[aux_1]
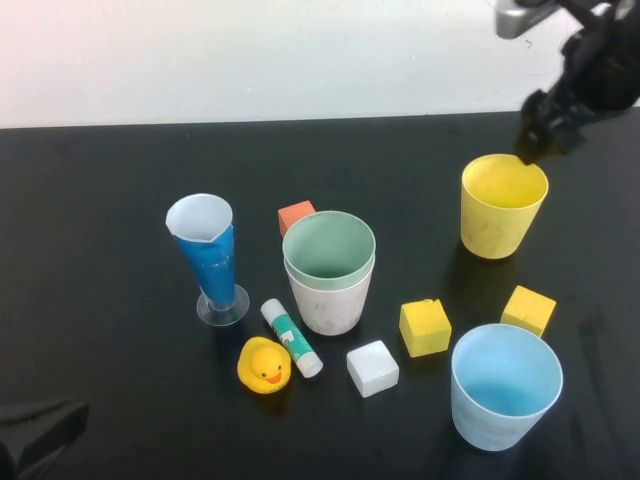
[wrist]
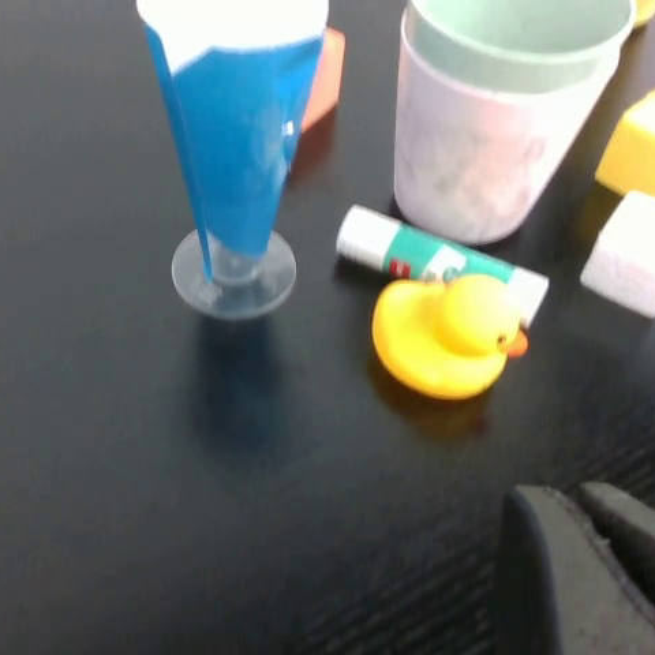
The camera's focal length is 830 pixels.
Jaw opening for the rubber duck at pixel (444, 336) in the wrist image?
5.2 cm

